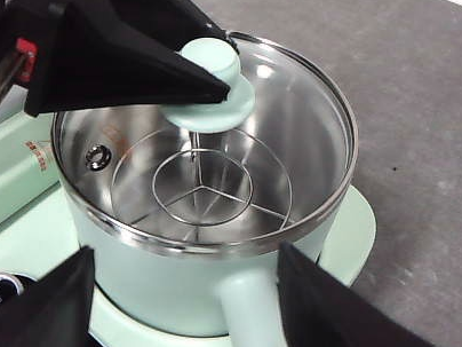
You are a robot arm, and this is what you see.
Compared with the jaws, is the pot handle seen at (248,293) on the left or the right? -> right
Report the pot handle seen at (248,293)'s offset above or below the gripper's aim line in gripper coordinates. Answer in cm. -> 8 down
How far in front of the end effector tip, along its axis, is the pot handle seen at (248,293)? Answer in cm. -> 9
